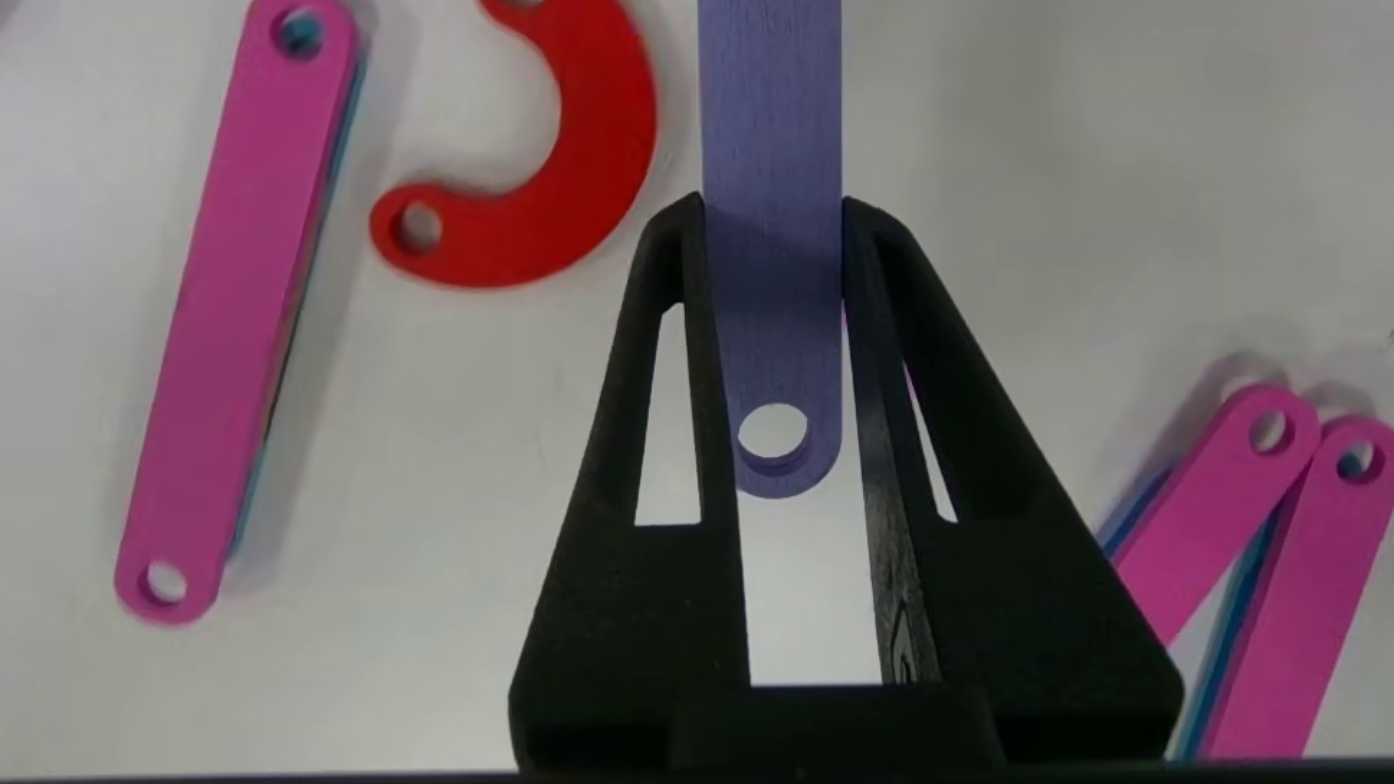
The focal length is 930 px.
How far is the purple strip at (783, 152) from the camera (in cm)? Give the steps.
Physical size ≈ 1.8 cm
Endpoints: (702, 152), (840, 152)
Size in pixels = 840 - 702 = 138 px
Distance from the camera = focal length × physical size / size in pixels = 930 × 1.8 / 138 = 12.1 cm
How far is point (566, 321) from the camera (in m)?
0.186
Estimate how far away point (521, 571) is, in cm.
19.5
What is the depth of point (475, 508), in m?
0.192
